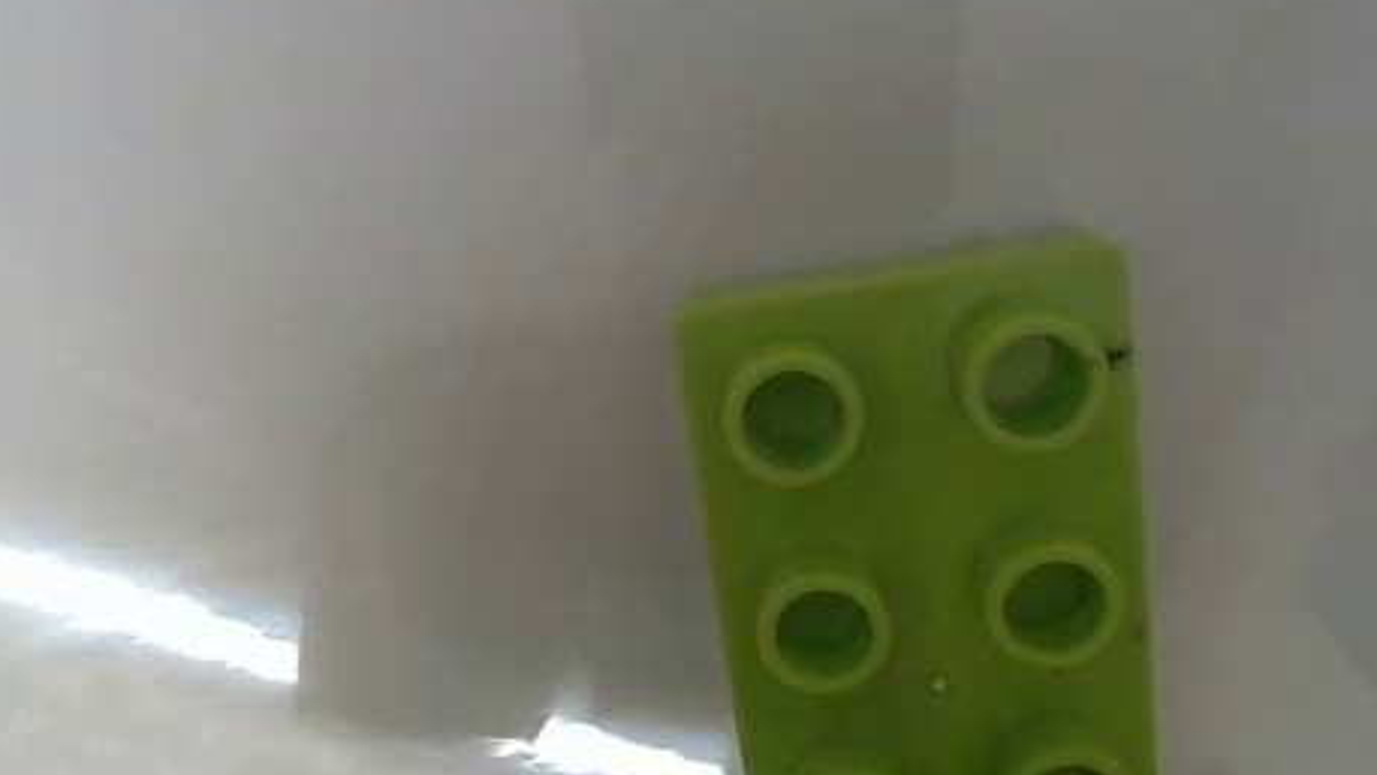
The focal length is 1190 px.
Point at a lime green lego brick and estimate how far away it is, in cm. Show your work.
Pixel: (917, 450)
Edges: (732, 676), (1145, 611)
Size in the image = √((1145 − 732)² + (676 − 611)²) = 418 px
Physical size ≈ 3.2 cm
Depth = focal length × physical size ÷ size in the image = 1190 × 3.2 ÷ 418 = 9.1 cm
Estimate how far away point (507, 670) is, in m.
0.10
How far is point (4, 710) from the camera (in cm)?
11.2
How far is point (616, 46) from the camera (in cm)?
8.8
